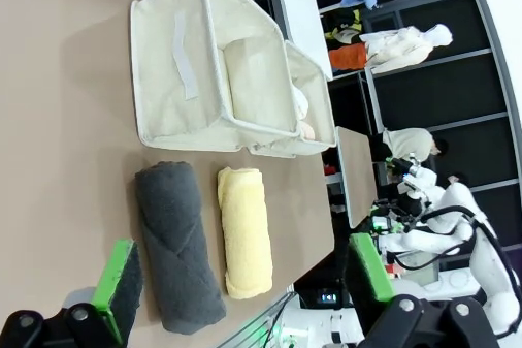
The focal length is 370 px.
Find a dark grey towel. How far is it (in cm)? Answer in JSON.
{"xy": [178, 245], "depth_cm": 41.9}
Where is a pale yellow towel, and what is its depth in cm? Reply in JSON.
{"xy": [246, 234], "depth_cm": 58.2}
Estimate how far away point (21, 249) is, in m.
0.300
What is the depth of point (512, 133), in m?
3.584
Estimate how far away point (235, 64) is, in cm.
71.4
